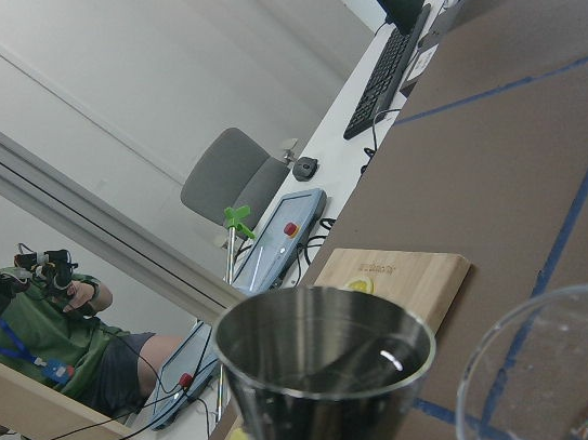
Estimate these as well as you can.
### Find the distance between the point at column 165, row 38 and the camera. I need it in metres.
Its depth is about 2.638 m.

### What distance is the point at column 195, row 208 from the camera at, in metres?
Around 2.332 m.

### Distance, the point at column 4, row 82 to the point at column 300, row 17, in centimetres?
I'd say 144.6 cm.

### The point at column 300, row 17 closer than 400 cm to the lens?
yes

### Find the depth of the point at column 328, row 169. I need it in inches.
Around 50.4 in.

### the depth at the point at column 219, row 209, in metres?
2.360 m.

